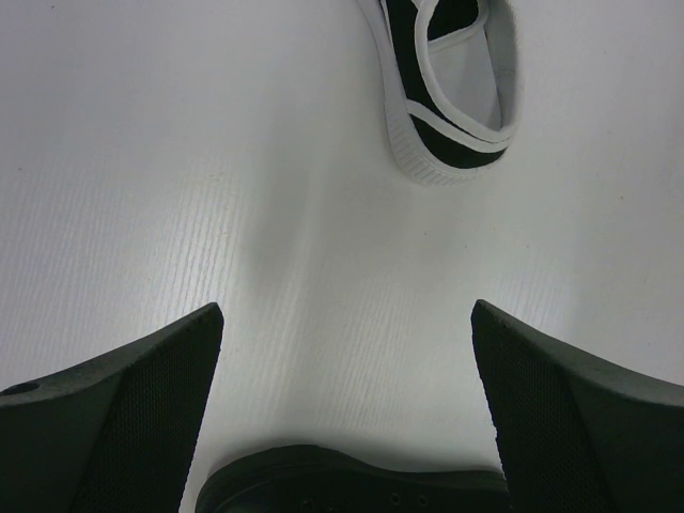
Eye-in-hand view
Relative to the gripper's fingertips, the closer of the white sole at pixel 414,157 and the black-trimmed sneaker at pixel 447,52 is the white sole.
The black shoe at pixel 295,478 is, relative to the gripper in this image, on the left.
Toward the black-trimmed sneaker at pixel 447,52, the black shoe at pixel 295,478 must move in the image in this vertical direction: up.
